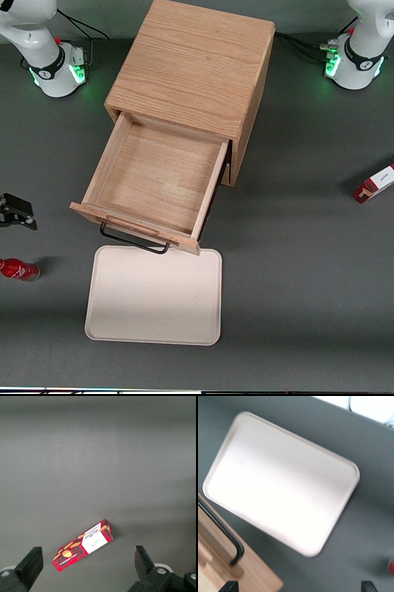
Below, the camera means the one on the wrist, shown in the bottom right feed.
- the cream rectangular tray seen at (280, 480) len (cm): 39
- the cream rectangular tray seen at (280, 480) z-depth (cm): 58
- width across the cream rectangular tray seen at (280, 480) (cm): 28
